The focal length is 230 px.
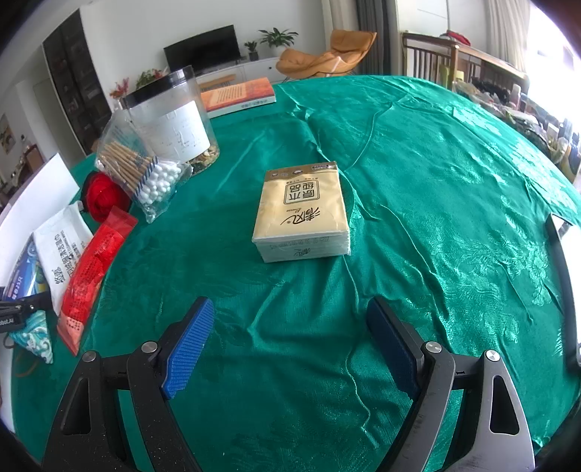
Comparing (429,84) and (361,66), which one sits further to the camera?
(361,66)

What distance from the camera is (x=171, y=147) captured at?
20.7 cm

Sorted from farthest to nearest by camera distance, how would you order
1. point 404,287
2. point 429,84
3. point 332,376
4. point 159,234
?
point 429,84 → point 159,234 → point 404,287 → point 332,376

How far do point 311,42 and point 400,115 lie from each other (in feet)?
9.09

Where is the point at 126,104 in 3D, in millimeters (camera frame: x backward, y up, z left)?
(-167, 140, 172)

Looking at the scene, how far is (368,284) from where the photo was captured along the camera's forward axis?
12.9 cm

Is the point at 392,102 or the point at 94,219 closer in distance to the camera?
the point at 94,219

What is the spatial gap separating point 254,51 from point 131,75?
64.25 inches

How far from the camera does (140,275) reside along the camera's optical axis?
158 mm

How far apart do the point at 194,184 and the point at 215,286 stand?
0.14 m

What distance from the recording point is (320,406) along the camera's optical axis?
0.09 metres

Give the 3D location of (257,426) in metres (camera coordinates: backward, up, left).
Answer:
(-0.085, -0.095, 0.016)

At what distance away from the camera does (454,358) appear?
0.06m

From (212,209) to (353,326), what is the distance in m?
0.15

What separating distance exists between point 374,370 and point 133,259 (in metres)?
0.20

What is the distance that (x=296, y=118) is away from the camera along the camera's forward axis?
11.94 inches

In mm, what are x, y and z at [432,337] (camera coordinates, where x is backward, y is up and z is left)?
(-100, -56, -78)

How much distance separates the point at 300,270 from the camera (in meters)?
0.14

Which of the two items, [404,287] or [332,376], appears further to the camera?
[404,287]

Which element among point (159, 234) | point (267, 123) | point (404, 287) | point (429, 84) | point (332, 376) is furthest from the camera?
point (429, 84)

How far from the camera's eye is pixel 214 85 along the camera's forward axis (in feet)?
7.00

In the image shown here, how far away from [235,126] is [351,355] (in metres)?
0.33

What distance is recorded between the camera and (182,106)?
18.9cm
